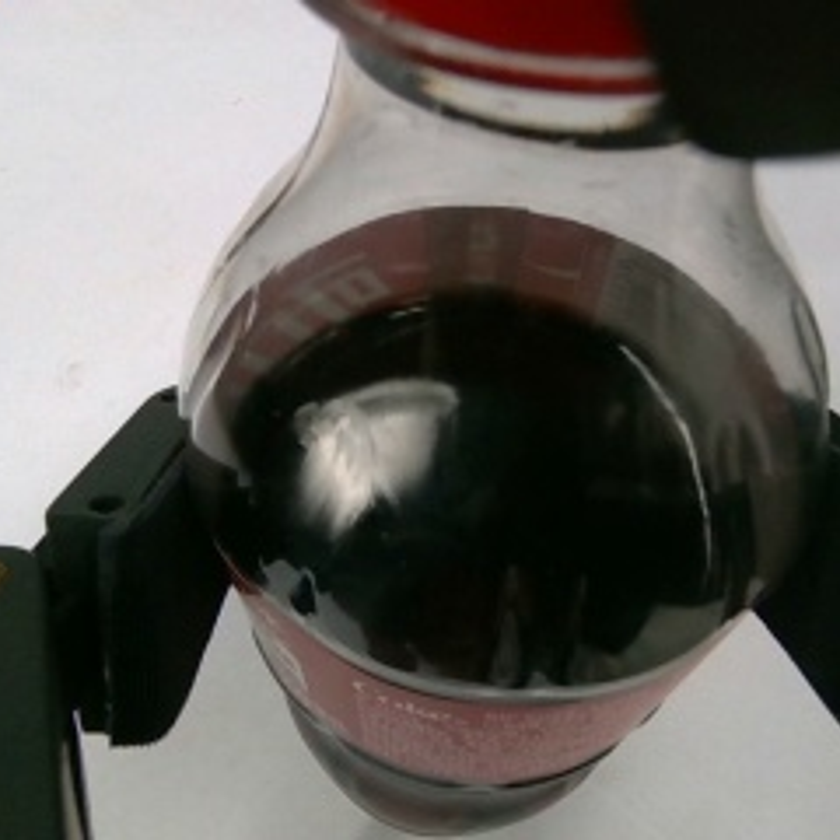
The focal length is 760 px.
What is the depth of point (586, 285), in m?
0.06
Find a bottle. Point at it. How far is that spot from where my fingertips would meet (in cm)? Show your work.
Where the fingertips would meet: pixel (488, 433), depth ~ 11.2 cm
Bottle: pixel (505, 379), depth ~ 6.6 cm
Forward = object depth - fingertip depth = 6.6 - 11.2 = -4.6 cm
Right of the fingertips ~ -0.3 cm
Down from the fingertips ~ -0.5 cm
Total distance = sqrt(forward**2 + right**2 + down**2) = sqrt((-4.6)**2 + (-0.3)**2 + (-0.5)**2) = 4.6 cm
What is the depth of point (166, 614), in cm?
8.1
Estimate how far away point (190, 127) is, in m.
0.34
